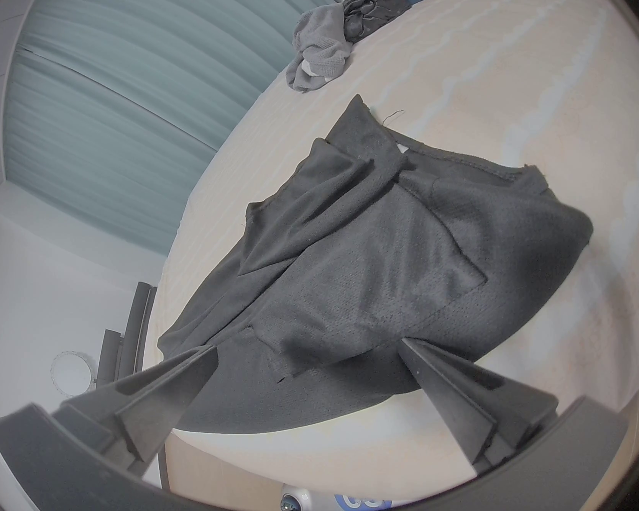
- Estimate depth: point 322,205. (Unit: mm)
- 145 mm
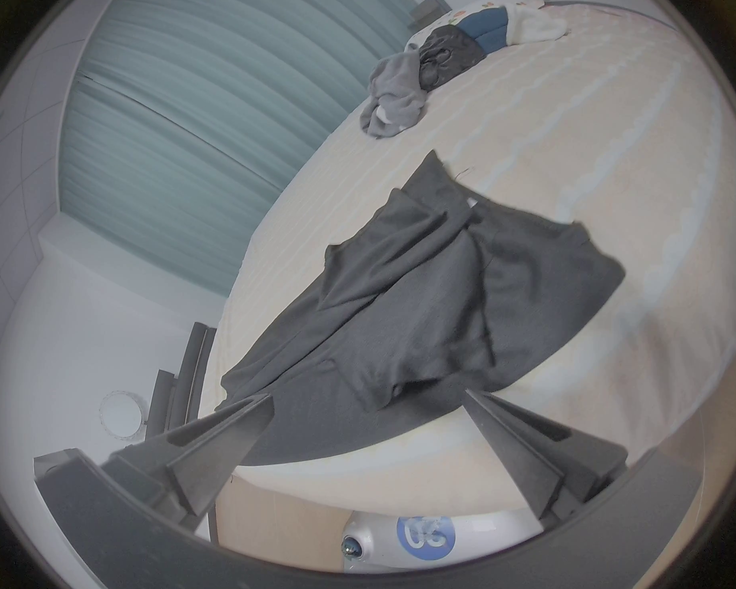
- Estimate depth: point 239,204. (Unit: mm)
- 1501 mm
